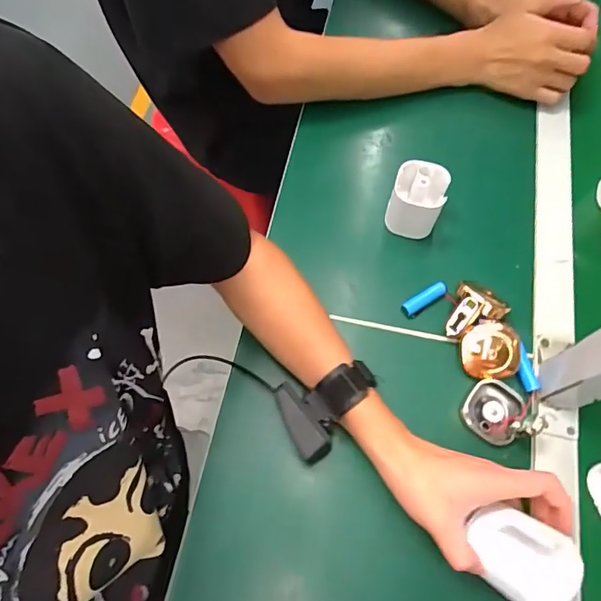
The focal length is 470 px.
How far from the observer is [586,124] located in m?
0.631

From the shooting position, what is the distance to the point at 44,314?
0.259 m

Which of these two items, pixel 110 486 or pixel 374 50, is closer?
pixel 110 486

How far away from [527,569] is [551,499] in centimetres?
5.4

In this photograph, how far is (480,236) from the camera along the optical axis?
54.7 centimetres

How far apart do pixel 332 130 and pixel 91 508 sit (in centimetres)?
48.3

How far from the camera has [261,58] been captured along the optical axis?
53.2cm

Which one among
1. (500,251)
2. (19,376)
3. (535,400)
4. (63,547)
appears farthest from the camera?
(500,251)

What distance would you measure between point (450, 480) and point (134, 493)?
0.237 meters

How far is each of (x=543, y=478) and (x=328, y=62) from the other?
1.582 feet

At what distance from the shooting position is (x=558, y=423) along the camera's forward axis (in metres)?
0.449

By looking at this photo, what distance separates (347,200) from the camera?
59.7 centimetres

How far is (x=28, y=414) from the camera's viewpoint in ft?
0.848

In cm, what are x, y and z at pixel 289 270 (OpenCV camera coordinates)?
(-1.1, -2.8, 44.5)

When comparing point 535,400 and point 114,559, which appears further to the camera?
point 535,400

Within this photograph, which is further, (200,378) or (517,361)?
(200,378)

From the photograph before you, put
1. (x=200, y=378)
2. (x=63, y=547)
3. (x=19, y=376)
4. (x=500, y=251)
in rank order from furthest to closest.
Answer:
(x=200, y=378) > (x=500, y=251) > (x=63, y=547) > (x=19, y=376)

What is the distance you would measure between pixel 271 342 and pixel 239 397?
0.081 metres

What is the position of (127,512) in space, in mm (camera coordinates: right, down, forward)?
(-125, 153, 340)

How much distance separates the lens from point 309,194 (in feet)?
1.980

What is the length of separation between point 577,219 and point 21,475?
637 mm

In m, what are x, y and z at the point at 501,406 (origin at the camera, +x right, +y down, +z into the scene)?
(0.190, 0.100, 0.447)

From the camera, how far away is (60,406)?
0.272 m
